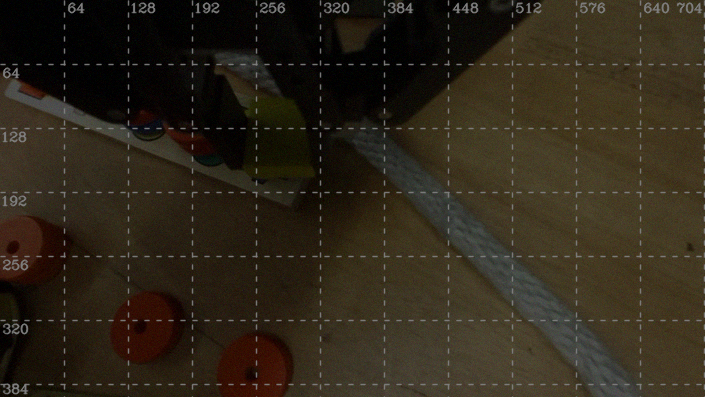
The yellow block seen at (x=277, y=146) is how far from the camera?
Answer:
approximately 16 cm
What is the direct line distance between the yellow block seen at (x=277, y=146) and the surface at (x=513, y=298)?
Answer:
approximately 13 cm
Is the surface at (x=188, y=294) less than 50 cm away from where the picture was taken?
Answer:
yes
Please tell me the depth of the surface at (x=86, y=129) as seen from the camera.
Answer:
approximately 26 cm
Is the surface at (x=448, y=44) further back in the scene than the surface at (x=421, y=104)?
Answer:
no
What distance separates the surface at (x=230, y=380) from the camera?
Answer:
approximately 20 cm
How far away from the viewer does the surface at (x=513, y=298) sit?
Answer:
approximately 19 cm
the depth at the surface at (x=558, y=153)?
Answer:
approximately 22 cm
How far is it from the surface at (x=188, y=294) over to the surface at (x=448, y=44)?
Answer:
approximately 19 cm
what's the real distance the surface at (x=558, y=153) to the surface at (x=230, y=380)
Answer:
approximately 21 cm
